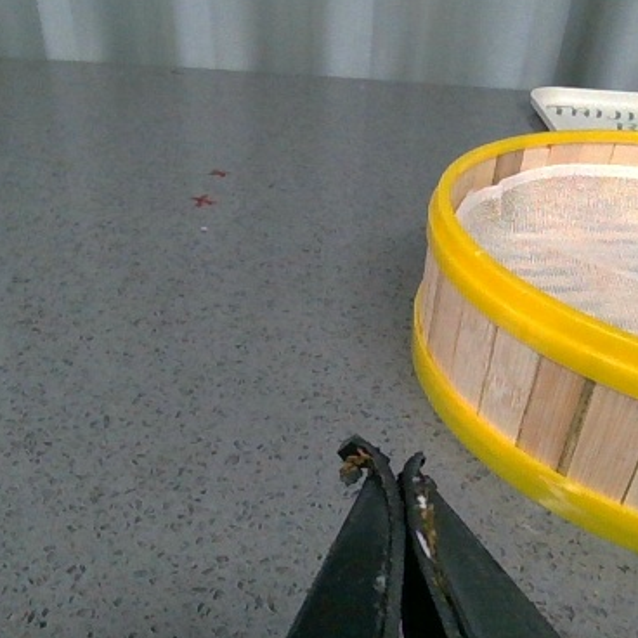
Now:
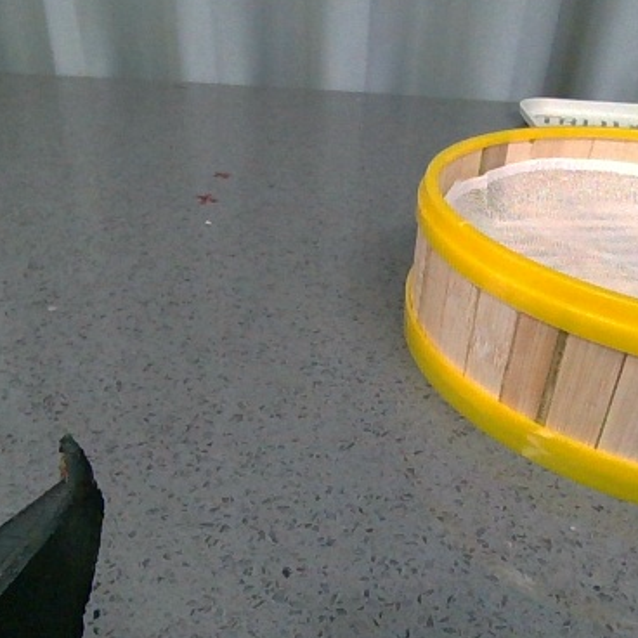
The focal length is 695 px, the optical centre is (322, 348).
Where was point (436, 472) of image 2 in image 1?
hidden
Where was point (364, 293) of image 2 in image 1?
[370, 311]
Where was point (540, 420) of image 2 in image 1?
[561, 469]
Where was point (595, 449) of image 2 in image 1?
[621, 505]
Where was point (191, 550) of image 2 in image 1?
[182, 622]
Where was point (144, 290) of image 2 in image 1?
[135, 307]
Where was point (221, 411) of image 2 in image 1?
[215, 452]
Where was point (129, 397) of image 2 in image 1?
[117, 435]
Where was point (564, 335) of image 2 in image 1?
[591, 384]
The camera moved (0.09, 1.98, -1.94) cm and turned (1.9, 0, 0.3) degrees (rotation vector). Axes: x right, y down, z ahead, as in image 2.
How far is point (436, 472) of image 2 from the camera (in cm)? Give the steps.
Same point in image 1: hidden, so can't triangulate
Estimated depth ≈ 22.9 cm
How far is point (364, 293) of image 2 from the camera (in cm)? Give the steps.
Same point in image 1: (370, 311)
Lens distortion: small
Without the rotation = (370, 311) rotated by (-1.9, 0, -0.3) degrees = (370, 334)
Parallax in y = 334 − 293 = 41 px
Pixels from centre = 334 − 348 = -14 px
Depth = (focal length × move down − pixels from centre × move ahead) ÷ parallax = (695 × 1.98 − (-14) × (-1.94)) ÷ 41 = (1376.1 − 27.16) ÷ 41 = 1348.94 ÷ 41 = 32.9 cm
